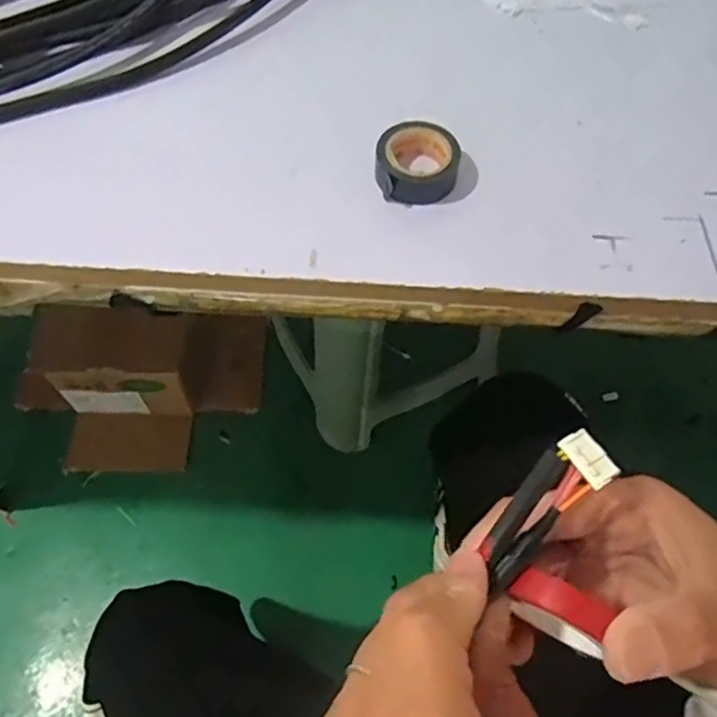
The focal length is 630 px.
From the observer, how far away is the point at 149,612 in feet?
1.938

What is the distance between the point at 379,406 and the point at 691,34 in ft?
2.201

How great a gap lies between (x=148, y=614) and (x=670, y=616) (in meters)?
0.513

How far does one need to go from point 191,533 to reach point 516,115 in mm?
830

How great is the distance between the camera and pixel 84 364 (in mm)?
1018

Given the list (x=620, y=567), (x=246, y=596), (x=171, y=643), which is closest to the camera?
(x=620, y=567)

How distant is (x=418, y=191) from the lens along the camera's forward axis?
13.71 inches

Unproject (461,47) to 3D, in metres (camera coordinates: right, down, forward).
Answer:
(0.076, -0.229, 0.461)

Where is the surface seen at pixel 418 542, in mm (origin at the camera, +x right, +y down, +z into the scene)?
(98, 302, 1040)

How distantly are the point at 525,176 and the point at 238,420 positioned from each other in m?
0.751

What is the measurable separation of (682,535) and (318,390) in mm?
819

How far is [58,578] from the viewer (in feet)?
3.310

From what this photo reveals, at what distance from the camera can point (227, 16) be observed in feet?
1.384

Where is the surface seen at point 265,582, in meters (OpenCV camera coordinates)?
(-0.147, 0.354, 1.003)

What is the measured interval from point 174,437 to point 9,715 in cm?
45.1

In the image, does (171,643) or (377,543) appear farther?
(377,543)

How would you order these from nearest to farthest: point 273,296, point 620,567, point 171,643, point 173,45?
point 620,567 < point 273,296 < point 173,45 < point 171,643

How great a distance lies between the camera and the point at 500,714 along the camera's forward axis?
0.644 feet

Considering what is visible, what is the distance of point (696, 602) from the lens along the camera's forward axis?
20.5 cm

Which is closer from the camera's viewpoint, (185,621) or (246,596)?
(185,621)

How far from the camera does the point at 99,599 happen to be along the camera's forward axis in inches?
38.91

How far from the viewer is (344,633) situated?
0.982 metres

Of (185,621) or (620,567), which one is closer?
(620,567)
